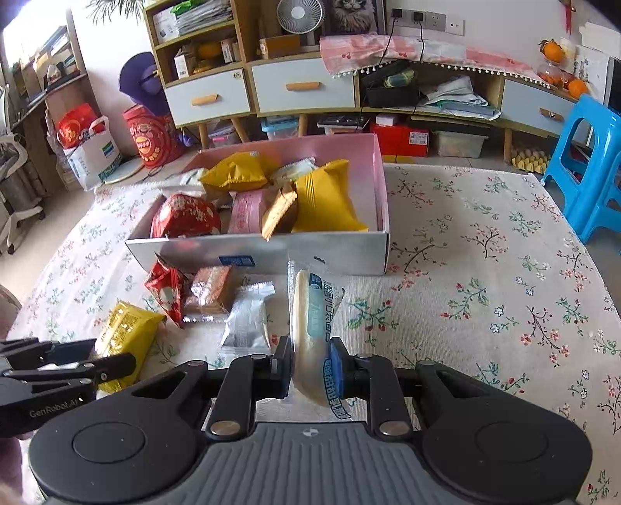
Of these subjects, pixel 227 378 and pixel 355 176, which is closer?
pixel 227 378

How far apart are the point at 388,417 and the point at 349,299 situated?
0.17 meters

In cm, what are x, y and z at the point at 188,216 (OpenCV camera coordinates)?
(-10.8, -5.1, 23.2)

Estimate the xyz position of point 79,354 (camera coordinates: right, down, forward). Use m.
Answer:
(-0.212, 0.073, 0.192)

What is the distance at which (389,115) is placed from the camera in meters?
0.93

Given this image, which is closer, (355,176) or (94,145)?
(355,176)

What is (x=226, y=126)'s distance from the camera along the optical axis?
3.579 ft

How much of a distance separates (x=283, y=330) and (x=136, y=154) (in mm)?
1814

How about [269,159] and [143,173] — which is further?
[143,173]

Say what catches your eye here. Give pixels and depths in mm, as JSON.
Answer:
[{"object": "open box", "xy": [272, 249], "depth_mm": 228}]

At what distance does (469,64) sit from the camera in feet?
2.24

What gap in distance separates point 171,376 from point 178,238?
0.606ft

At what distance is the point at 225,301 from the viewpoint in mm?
224

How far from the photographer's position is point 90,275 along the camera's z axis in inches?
11.64

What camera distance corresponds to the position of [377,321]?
0.692 ft

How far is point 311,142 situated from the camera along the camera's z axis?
35.1 centimetres

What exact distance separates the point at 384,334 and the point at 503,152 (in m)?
1.29

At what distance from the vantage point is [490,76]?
0.73m
